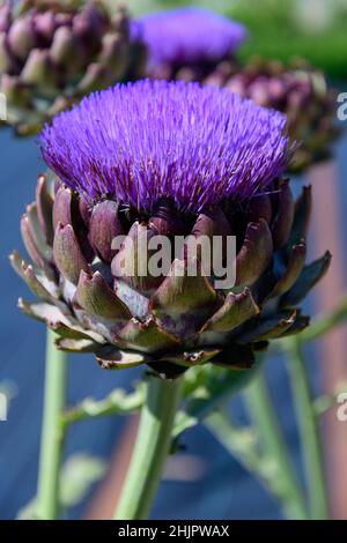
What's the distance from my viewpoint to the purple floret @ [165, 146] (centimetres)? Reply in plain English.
The purple floret @ [165, 146] lies at roughly 54.8 centimeters from the camera.
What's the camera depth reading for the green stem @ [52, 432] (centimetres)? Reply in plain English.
The green stem @ [52, 432] has a depth from the camera of 67.0 centimeters.
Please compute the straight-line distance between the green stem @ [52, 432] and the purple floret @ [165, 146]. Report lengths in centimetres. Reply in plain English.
The Euclidean distance from the green stem @ [52, 432] to the purple floret @ [165, 146] measures 18.1 centimeters.
